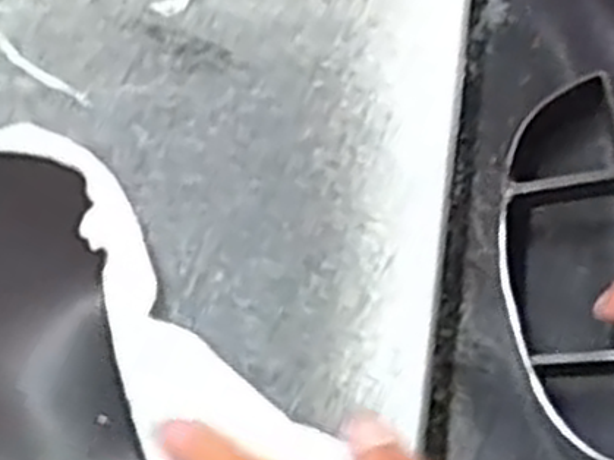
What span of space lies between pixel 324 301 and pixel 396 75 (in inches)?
4.45

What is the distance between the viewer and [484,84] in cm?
54.5

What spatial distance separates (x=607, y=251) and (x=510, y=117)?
0.272 ft

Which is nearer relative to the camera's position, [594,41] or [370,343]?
[370,343]

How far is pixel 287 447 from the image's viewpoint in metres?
0.434

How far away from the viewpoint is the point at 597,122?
1.714 feet

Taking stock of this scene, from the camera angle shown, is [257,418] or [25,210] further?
[25,210]

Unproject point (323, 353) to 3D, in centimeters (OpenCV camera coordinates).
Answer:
(0.7, 4.9, 45.5)

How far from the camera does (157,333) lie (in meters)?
0.467

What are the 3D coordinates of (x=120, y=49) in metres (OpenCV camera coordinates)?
(-0.085, -0.084, 0.535)

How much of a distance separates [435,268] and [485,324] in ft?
0.139

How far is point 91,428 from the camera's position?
1.472ft

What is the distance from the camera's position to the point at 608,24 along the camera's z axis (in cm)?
54.3

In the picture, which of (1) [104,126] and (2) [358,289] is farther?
(1) [104,126]

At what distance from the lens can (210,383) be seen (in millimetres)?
452

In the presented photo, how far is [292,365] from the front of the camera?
45.4 centimetres

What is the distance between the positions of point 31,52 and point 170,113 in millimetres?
80

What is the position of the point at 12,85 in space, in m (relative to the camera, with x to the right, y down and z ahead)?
(-0.132, -0.066, 0.534)

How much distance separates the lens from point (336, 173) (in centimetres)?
49.1

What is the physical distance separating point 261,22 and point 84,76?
0.275 feet

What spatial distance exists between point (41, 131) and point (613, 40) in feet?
0.887
